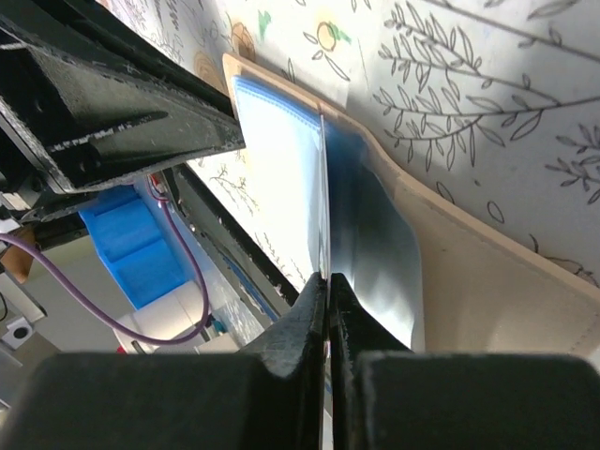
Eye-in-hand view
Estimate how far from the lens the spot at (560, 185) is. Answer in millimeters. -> About 79 millimeters.
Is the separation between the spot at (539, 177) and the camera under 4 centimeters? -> No.
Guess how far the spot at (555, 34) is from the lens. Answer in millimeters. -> About 67 millimeters.
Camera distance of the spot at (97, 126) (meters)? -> About 0.179 meters.
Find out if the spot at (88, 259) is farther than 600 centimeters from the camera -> No.
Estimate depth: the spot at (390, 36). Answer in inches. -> About 3.9 inches.
